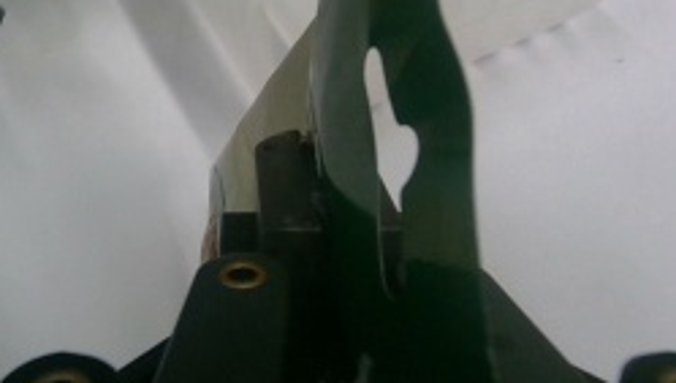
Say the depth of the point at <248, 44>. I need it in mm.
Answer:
Approximately 296 mm
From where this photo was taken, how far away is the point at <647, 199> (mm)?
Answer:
Approximately 302 mm
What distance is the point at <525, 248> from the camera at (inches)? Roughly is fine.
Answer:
Approximately 11 in
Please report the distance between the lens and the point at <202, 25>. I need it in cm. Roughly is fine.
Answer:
Approximately 31 cm
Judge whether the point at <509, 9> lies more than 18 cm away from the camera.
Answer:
Yes
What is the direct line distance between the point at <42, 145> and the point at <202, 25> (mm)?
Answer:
Approximately 107 mm
